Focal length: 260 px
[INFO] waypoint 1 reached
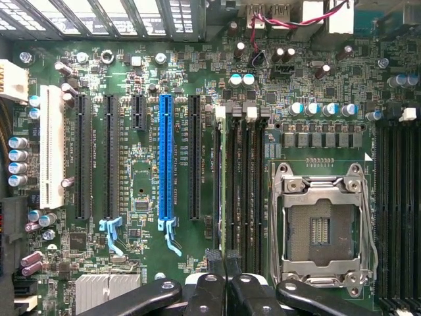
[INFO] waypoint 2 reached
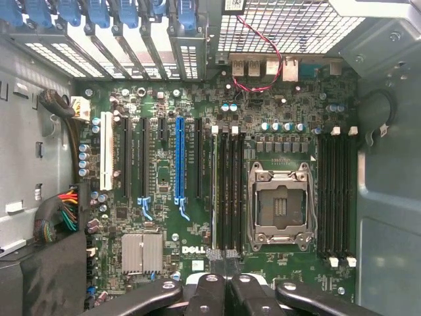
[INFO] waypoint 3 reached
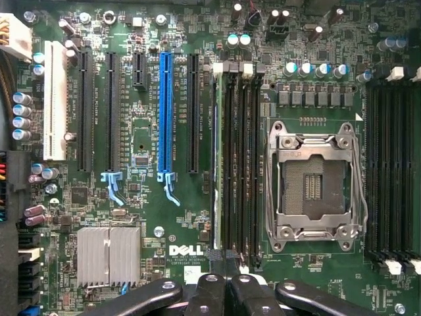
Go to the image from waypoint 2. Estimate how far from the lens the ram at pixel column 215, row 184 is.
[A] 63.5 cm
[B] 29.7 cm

[B]

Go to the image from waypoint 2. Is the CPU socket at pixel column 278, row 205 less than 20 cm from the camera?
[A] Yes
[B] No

[B]

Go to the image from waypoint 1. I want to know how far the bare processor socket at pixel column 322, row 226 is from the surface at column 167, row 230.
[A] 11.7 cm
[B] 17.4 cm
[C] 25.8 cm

[A]

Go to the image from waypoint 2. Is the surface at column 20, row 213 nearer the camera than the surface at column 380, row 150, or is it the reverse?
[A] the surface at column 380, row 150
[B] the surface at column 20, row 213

[B]

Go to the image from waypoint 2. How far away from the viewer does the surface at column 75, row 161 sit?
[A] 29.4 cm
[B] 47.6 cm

[A]

